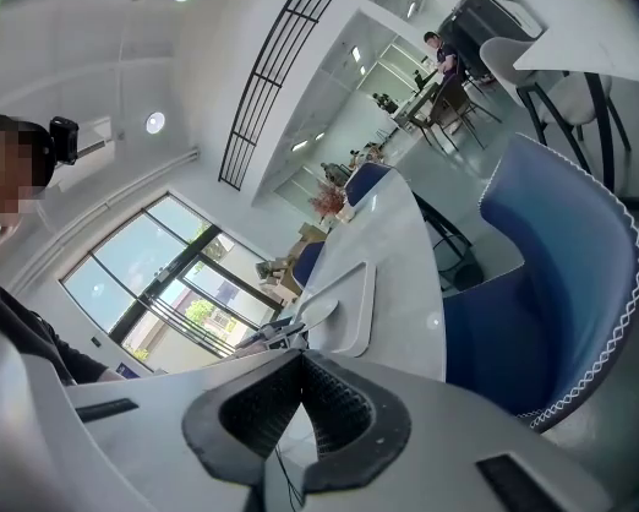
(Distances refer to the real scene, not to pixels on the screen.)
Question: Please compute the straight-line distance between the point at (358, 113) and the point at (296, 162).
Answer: Roughly 2.50 m.

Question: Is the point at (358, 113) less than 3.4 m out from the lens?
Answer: No.

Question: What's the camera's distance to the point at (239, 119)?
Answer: Roughly 3.49 m.

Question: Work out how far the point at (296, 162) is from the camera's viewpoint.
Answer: Roughly 5.93 m.

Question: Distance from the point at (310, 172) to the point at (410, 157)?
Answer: Roughly 3.78 m.

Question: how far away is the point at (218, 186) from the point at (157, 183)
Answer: Roughly 1.65 m.

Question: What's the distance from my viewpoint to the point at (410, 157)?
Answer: Roughly 3.04 m.

